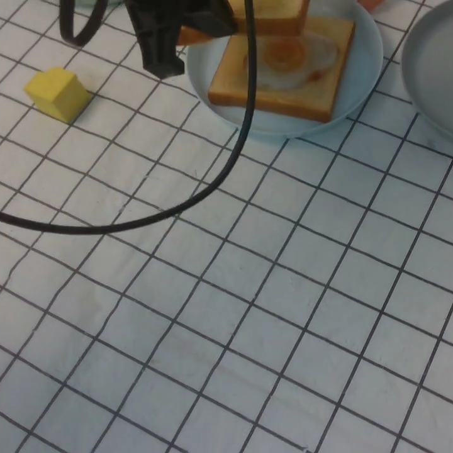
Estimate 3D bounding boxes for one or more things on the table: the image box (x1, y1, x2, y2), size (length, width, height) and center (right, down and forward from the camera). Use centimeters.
yellow cube: [25, 67, 91, 123], [3.8, 3.7, 3.5], [-15.4, -12.2, 56.8] cm

